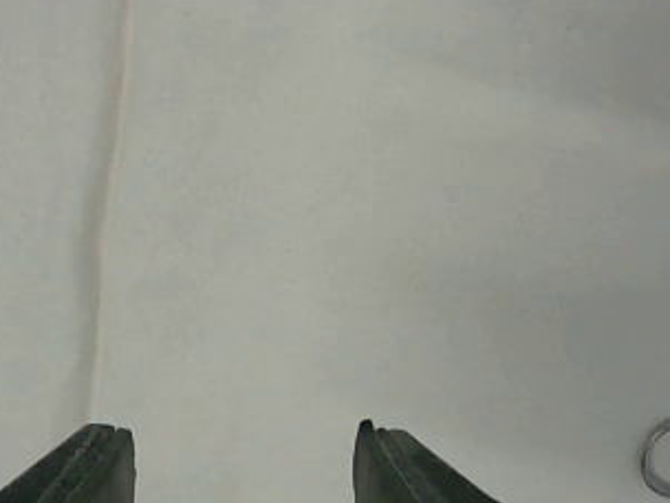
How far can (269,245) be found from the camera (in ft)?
0.944

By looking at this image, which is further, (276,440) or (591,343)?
(276,440)

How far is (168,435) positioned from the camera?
0.322 metres

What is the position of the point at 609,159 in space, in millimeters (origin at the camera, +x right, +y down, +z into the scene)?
(76, -25, 254)

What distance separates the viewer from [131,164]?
29.0cm

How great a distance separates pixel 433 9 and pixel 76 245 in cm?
14.6

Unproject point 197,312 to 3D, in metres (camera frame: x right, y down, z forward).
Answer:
(-0.049, 0.021, 0.302)

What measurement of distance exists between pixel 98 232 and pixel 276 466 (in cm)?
10.7

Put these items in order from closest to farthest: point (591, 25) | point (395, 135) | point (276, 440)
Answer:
point (591, 25) < point (395, 135) < point (276, 440)

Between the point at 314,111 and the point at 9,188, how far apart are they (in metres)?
0.117

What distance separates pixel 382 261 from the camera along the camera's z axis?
280mm

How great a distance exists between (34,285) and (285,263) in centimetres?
10.0

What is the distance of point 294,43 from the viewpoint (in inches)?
10.44

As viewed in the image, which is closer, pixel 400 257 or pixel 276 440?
pixel 400 257

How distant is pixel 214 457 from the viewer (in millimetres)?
320

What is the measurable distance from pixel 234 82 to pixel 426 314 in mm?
95

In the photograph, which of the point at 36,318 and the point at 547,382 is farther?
the point at 36,318

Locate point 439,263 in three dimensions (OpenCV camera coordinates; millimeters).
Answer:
(32, 4, 275)

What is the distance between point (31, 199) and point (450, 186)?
0.483ft

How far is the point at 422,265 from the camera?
0.277 meters

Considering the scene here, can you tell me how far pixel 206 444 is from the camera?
1.047 ft

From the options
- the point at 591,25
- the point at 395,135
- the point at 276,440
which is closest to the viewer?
the point at 591,25

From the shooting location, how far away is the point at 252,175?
0.923ft
